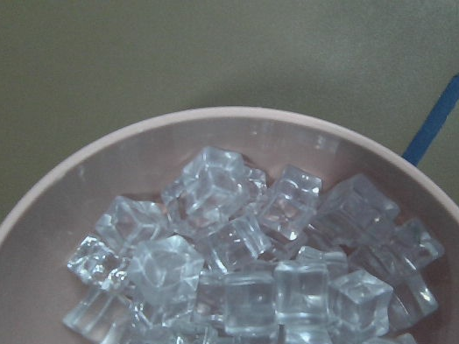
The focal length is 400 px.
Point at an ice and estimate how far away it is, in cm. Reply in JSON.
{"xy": [301, 282], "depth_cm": 17.3}
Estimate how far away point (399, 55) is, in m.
0.229
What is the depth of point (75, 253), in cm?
18.0
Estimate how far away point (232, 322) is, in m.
0.176
